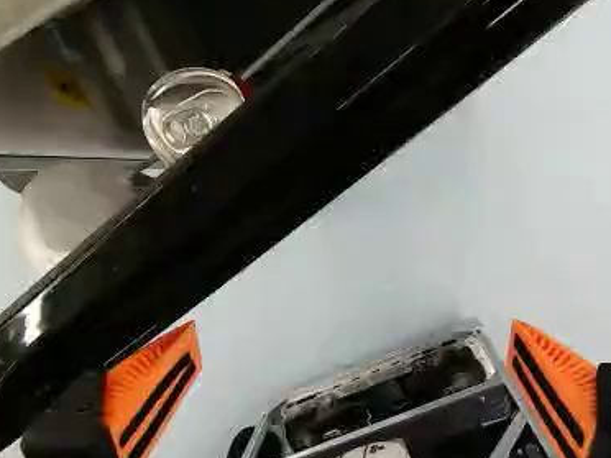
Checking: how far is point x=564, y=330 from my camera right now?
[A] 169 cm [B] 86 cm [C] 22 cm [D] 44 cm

[B] 86 cm

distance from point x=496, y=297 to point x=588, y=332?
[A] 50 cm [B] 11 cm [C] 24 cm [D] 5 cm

[C] 24 cm

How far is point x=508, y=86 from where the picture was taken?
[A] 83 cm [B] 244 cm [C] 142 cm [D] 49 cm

[A] 83 cm

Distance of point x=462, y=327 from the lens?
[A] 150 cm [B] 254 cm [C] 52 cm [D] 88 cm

[D] 88 cm

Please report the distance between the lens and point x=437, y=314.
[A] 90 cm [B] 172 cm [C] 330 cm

[A] 90 cm

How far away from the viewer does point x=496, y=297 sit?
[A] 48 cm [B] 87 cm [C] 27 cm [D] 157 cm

[B] 87 cm

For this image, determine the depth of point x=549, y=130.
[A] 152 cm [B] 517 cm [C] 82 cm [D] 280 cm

[C] 82 cm

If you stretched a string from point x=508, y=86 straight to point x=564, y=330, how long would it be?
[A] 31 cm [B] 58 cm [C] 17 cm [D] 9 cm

[B] 58 cm

